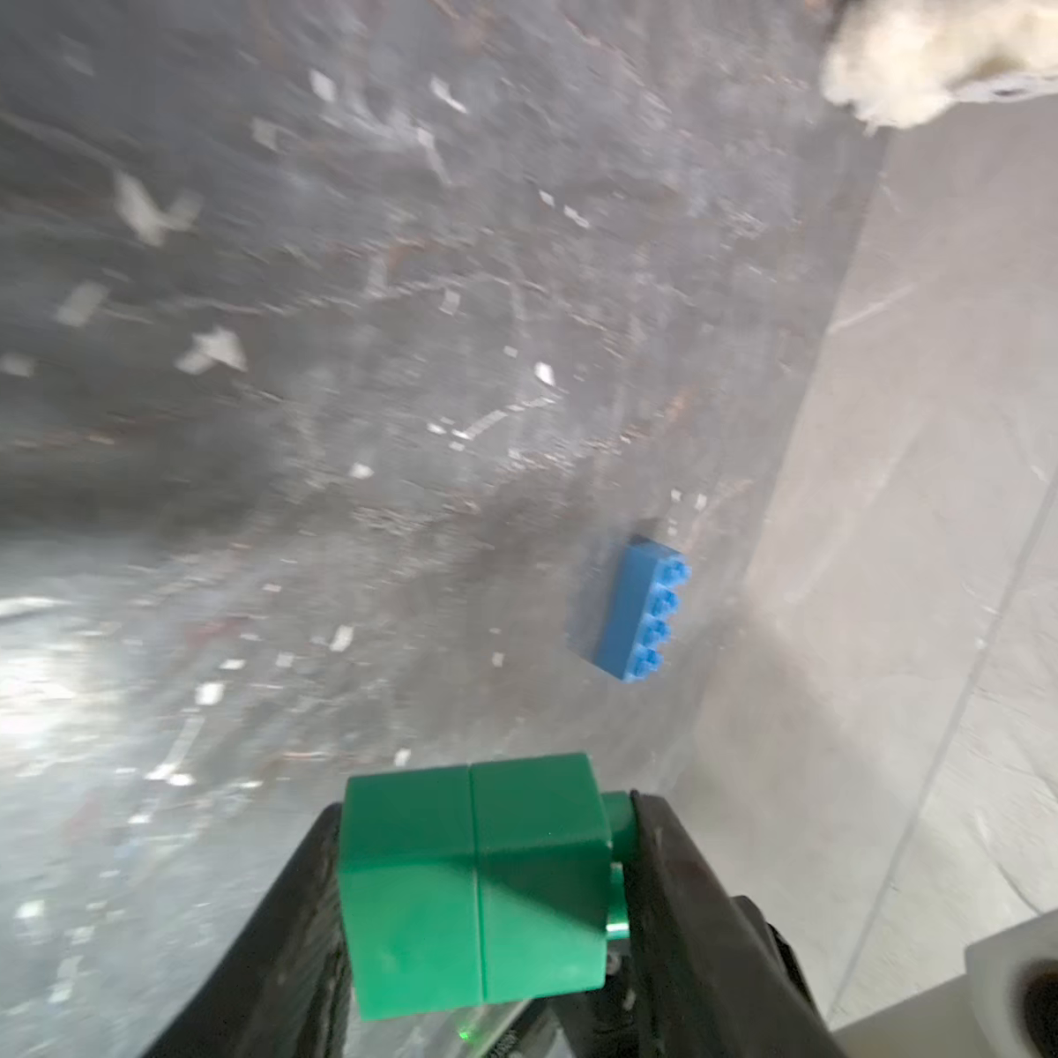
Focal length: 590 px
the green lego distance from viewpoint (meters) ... 0.08
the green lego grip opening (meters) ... 0.04
